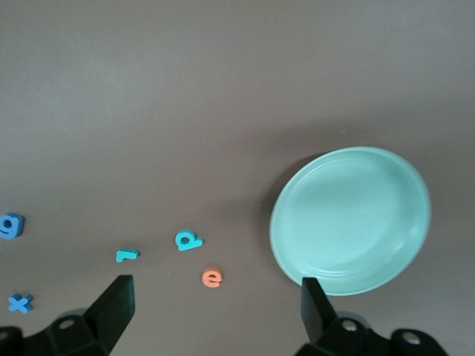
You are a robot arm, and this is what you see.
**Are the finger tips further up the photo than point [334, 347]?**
Yes.

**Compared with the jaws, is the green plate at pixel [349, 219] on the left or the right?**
Right.

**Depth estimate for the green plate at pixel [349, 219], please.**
0.38 m.

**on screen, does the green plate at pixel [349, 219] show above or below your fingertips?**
Above.

